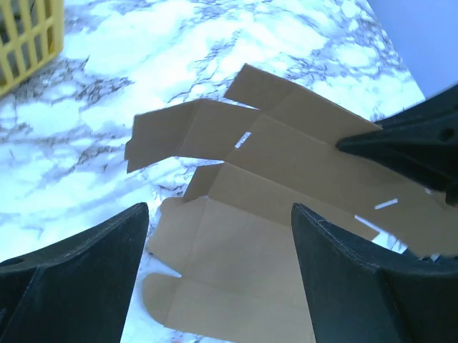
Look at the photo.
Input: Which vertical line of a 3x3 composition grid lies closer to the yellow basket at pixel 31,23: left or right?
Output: Left.
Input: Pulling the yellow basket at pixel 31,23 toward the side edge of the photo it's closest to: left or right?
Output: Left.
